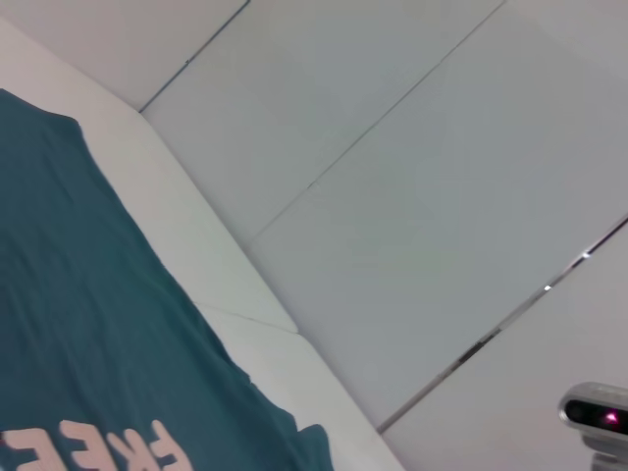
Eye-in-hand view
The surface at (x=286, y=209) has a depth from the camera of 1.071 meters.
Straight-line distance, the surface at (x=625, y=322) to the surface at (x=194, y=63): 0.892 meters.
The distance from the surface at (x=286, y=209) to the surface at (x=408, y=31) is 0.376 meters.
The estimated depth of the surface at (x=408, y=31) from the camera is 1.048 meters.
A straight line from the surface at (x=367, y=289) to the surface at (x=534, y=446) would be 0.329 meters long.
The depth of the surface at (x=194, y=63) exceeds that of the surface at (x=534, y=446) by 0.374 meters.
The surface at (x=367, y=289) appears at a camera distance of 0.978 meters.
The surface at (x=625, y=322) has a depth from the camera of 0.819 meters.
